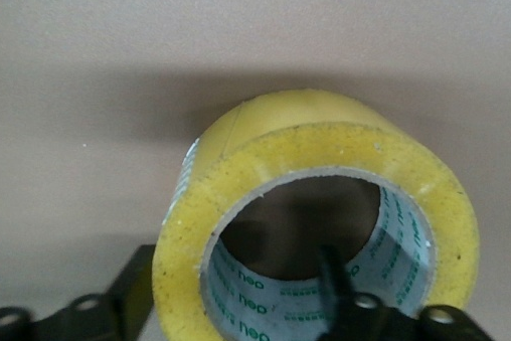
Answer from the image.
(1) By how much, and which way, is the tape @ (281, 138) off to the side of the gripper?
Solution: Right by 1.6 cm
